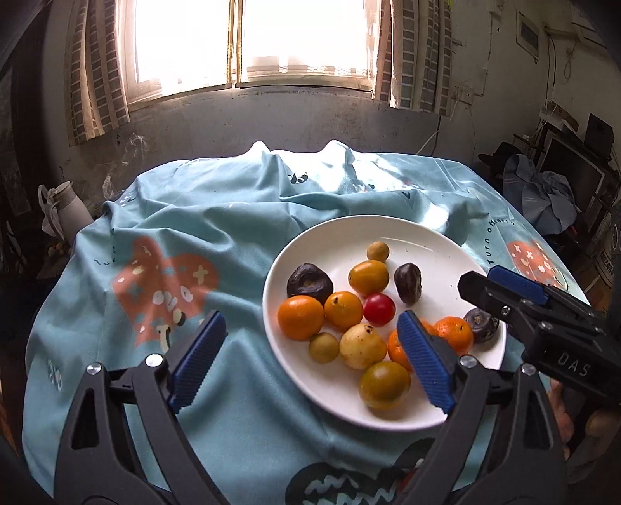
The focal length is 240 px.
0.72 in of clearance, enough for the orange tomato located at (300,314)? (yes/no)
no
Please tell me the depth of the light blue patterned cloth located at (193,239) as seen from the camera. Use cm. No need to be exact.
24 cm.
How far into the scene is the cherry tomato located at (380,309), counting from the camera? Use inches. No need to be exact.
Depth: 8 in.
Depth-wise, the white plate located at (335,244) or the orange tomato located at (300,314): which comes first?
The orange tomato is closer to the camera.
